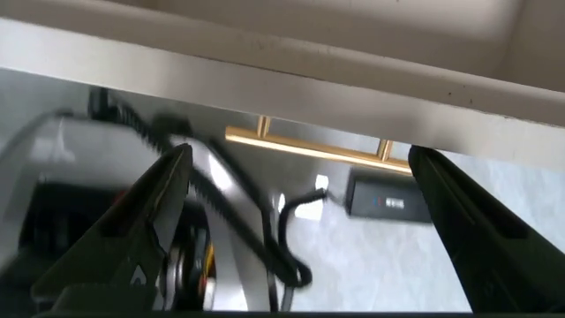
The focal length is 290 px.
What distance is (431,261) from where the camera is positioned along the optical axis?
2.614ft

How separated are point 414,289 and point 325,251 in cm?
29.5

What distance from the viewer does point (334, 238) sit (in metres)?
0.792

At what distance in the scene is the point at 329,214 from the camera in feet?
2.521

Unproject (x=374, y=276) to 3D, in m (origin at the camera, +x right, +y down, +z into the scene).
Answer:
(0.273, 0.341, 0.824)

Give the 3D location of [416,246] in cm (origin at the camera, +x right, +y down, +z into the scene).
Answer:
(37.4, 24.2, 78.4)

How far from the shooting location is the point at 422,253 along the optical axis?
791mm

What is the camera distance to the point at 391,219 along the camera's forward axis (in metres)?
0.760

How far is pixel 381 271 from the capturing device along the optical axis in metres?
0.818

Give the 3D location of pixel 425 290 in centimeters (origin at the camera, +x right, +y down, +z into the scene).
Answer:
(42.4, 38.7, 83.1)

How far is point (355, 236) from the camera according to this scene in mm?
786

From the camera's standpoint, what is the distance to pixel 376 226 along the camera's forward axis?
77.3 cm

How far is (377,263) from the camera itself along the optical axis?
809 millimetres
